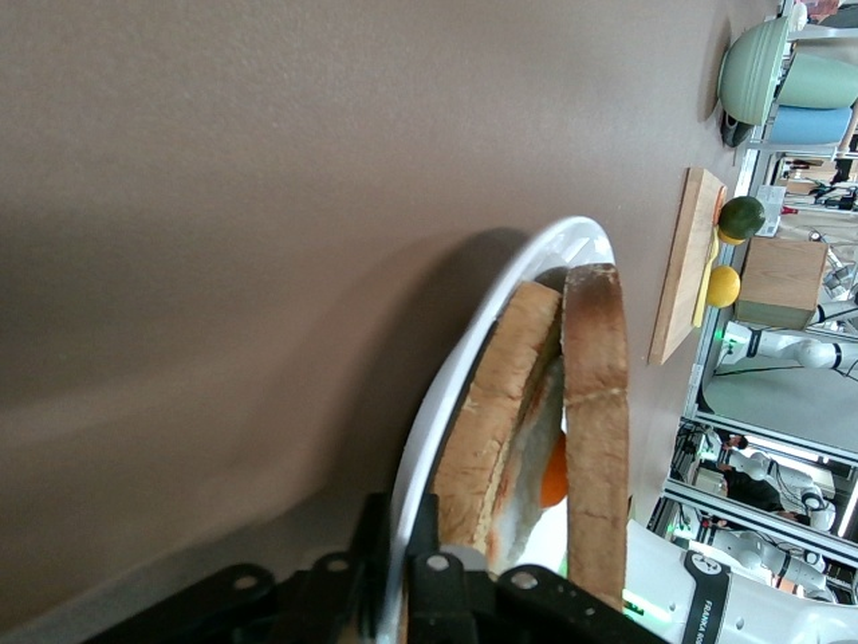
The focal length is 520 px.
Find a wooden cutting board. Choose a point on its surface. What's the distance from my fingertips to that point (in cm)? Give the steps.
Where the fingertips would meet: at (400, 524), depth ≈ 16.4 cm
Wooden cutting board: at (692, 235), depth ≈ 60.1 cm
Ahead = object depth − fingertip depth = 60.1 − 16.4 = 43.7 cm
Right of the fingertips ≈ 31.2 cm
Down from the fingertips ≈ -17.0 cm
Total distance = √(ahead² + right² + down²) = √(43.7² + 31.2² + (-17.0)²) = 56.3 cm
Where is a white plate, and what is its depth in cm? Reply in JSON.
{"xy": [577, 240], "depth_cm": 19.7}
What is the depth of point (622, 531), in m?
0.151
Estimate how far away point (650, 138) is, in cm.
38.7
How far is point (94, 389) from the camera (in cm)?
9.0
